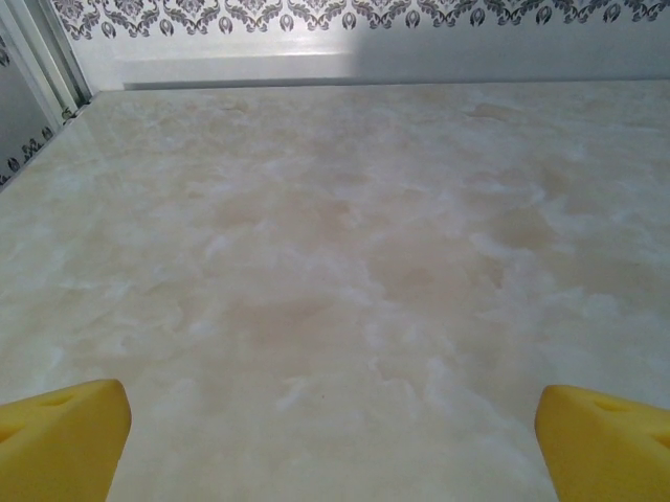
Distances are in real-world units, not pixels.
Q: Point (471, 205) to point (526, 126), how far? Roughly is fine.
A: 11cm.
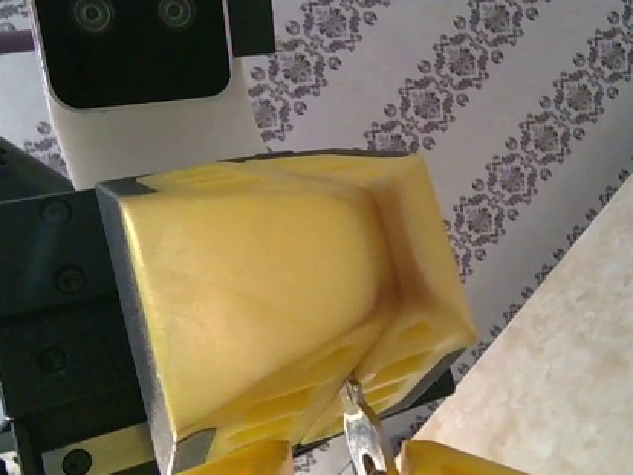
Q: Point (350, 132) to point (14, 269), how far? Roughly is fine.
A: 55cm.
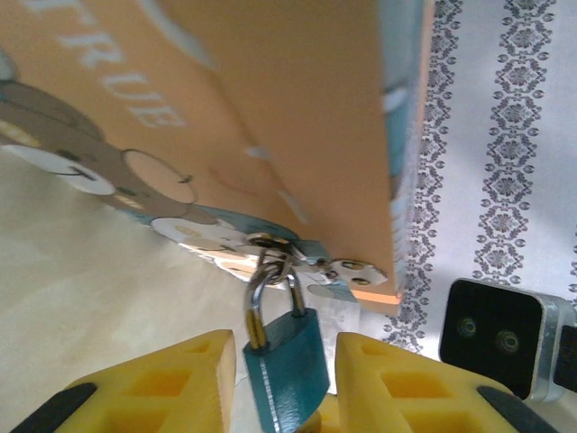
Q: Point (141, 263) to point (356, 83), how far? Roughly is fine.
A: 9cm.
